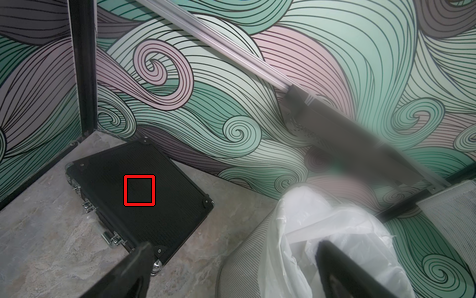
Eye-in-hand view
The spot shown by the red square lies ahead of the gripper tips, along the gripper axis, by 25.9cm.
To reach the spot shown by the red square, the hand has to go left.
